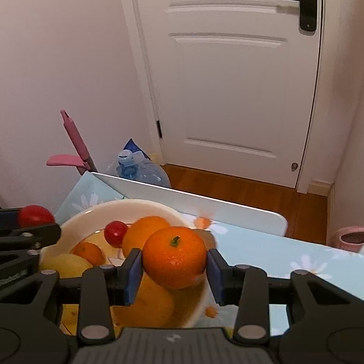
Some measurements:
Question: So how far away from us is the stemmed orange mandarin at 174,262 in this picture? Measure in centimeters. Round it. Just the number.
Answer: 12

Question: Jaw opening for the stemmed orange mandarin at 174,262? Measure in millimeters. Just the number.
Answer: 32

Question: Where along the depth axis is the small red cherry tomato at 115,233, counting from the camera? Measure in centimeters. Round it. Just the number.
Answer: 31

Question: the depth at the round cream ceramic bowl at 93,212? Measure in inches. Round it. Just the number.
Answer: 13

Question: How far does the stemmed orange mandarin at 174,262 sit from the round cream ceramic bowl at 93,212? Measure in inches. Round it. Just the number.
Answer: 9

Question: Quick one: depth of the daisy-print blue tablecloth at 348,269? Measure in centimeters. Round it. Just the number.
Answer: 25

